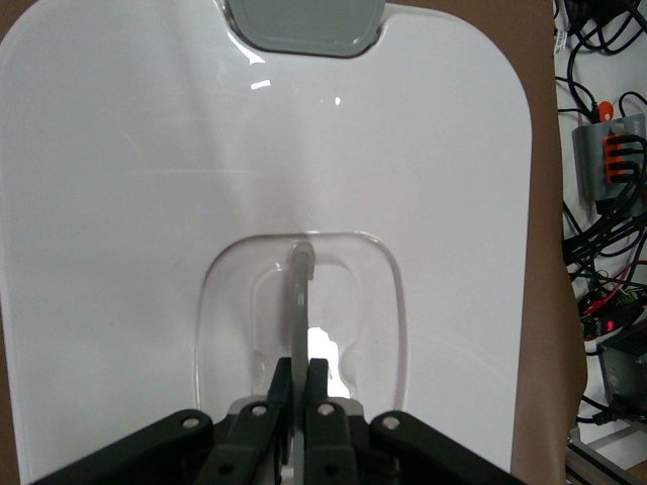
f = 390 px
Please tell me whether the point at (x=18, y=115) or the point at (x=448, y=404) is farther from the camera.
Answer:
That's the point at (x=448, y=404).
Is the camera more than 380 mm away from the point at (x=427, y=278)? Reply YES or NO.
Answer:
NO.
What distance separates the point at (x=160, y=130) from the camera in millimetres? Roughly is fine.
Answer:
That's 154 mm.
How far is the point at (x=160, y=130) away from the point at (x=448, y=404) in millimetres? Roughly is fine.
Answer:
roughly 184 mm
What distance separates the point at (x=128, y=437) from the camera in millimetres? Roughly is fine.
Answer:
Looks like 105 mm.
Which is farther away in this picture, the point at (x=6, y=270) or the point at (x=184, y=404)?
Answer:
The point at (x=184, y=404) is deeper.
